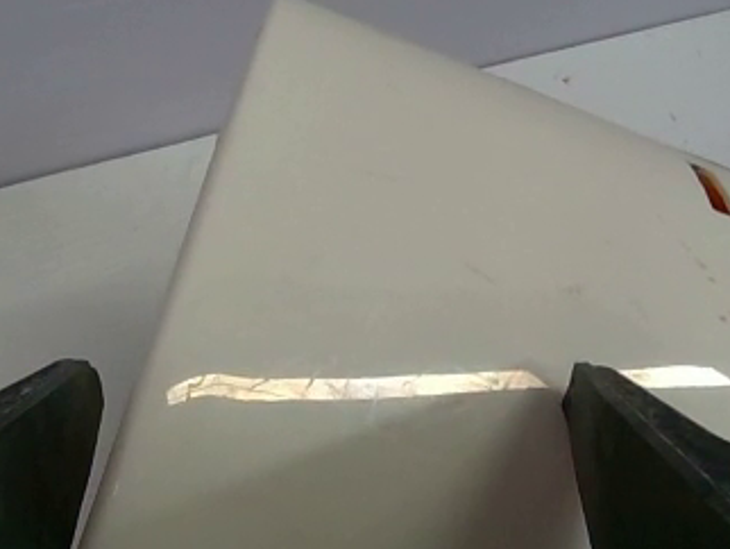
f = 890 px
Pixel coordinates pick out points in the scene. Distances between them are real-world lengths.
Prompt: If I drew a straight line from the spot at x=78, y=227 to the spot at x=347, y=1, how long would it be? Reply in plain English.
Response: Estimated: 160 millimeters.

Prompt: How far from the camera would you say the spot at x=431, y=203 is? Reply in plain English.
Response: It's about 160 millimeters away.

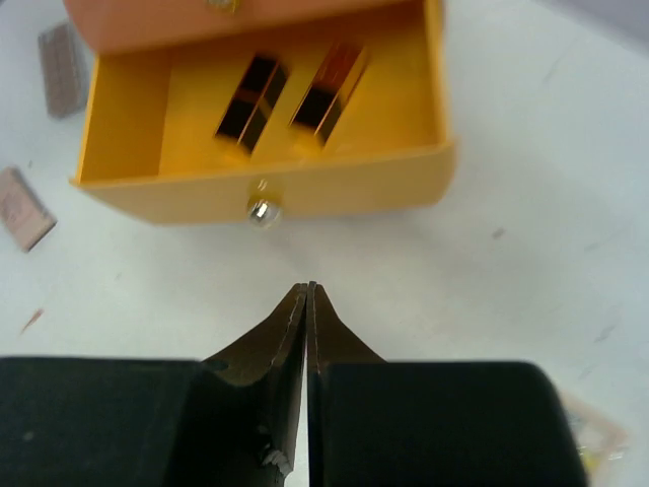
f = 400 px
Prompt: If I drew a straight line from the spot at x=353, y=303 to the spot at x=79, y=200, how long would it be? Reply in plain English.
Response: Estimated: 333 millimeters.

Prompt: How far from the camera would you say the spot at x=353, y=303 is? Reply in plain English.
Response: It's about 355 millimeters away.

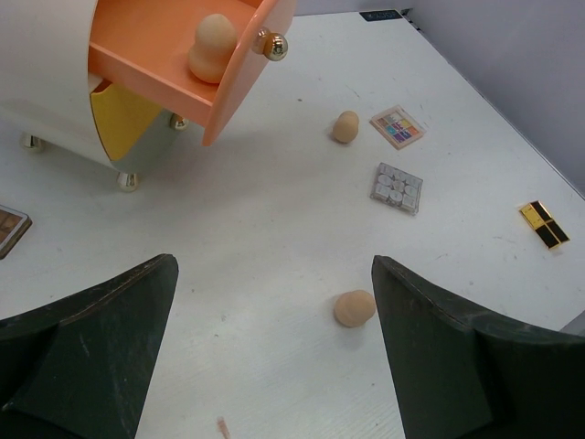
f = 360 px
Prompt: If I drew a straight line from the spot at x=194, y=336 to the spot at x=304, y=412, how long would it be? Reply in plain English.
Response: Estimated: 135 millimeters.

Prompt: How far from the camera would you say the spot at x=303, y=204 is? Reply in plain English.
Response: It's about 484 millimeters away.

